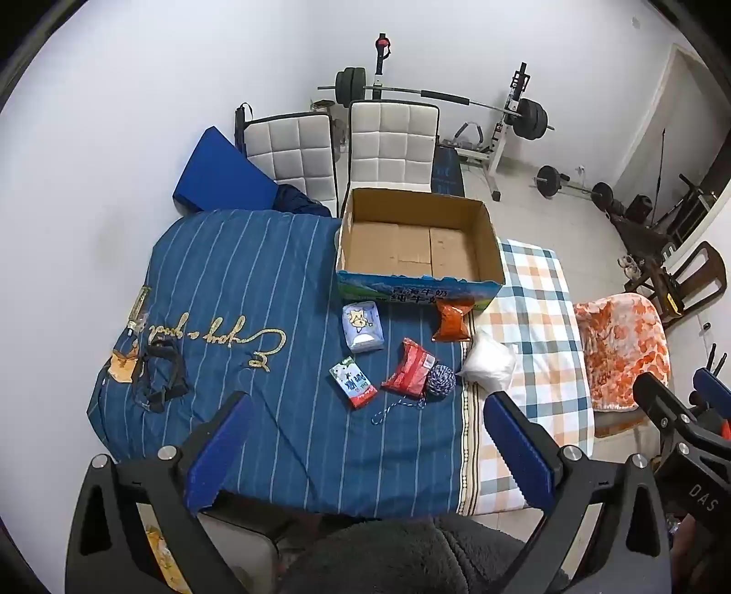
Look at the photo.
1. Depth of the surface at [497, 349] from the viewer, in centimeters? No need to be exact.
About 48 cm.
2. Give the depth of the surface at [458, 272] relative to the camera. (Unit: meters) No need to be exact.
I'd estimate 0.62 m.
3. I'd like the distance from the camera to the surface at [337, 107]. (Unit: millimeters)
That's 1623 mm.
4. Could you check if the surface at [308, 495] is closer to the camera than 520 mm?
Yes
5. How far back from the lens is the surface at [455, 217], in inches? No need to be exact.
25 in, roughly.
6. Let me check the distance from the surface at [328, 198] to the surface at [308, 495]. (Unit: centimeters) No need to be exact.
About 110 cm.
